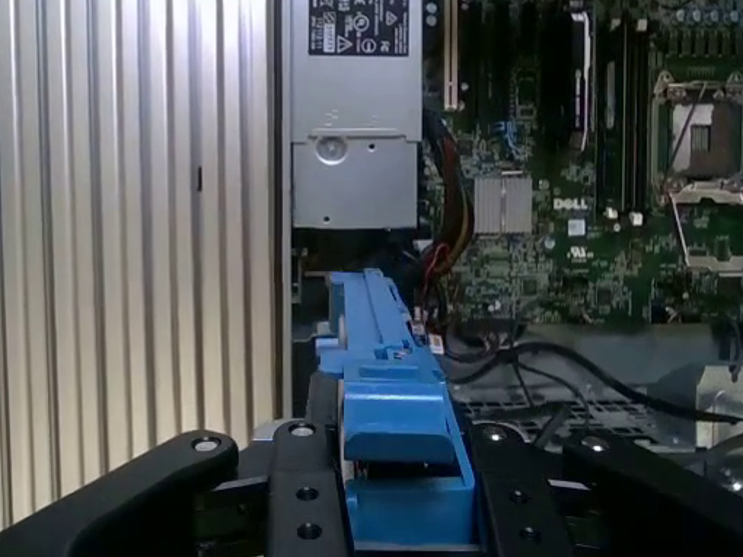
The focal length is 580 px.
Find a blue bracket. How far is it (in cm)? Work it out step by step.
Location: (398, 416)
Edge pixels: (341, 420), (449, 399)
Size in pixels = sqrt((449 - 341)^2 + (420 - 399)^2) = 110 px
Real size: about 2.2 cm
Distance from the camera = focal length * real size / size in pixels = 580 * 2.2 / 110 = 11.6 cm
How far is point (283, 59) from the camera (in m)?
0.289
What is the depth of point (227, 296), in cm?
47.3
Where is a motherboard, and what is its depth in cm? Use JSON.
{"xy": [621, 124], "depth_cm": 43.8}
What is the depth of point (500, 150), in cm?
44.4
